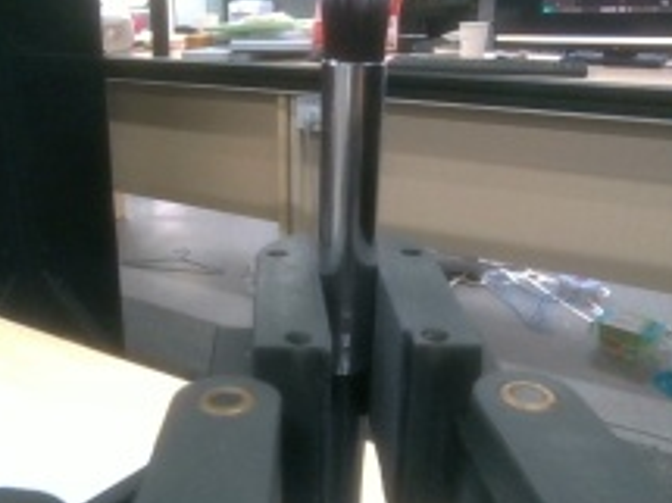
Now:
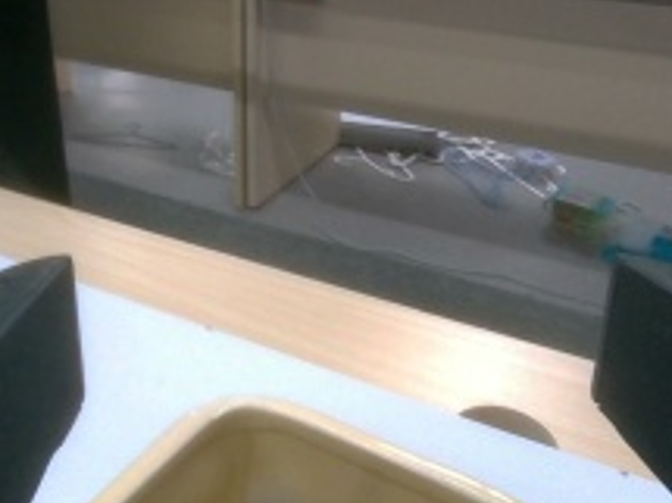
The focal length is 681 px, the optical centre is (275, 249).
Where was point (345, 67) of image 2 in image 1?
[385, 199]
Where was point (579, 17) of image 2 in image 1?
[609, 152]
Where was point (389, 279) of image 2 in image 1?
hidden
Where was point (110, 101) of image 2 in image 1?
[161, 228]
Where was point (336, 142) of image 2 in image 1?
hidden
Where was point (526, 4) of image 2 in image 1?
[557, 141]
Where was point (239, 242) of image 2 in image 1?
hidden
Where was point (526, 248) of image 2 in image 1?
[574, 374]
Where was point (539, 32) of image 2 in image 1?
[571, 167]
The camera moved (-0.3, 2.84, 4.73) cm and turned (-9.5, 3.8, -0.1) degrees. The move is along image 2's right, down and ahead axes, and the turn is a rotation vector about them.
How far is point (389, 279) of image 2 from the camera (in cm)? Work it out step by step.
Match in image 1: hidden, so can't triangulate
Estimated depth ≈ 159.4 cm
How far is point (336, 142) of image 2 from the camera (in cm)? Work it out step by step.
Match in image 1: hidden, so can't triangulate
Estimated depth ≈ 213.0 cm
